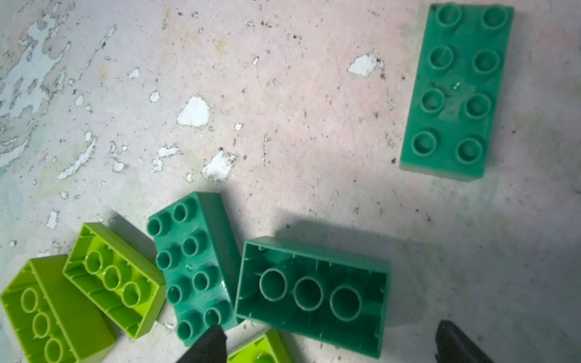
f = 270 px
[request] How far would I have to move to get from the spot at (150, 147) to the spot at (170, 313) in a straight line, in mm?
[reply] about 94 mm
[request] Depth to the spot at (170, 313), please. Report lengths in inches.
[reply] about 6.5 in
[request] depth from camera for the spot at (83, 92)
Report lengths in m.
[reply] about 0.206 m
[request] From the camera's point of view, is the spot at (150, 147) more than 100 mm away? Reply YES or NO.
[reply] YES
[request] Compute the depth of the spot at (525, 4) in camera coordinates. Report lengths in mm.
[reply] about 107 mm
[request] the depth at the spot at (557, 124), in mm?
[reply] about 99 mm
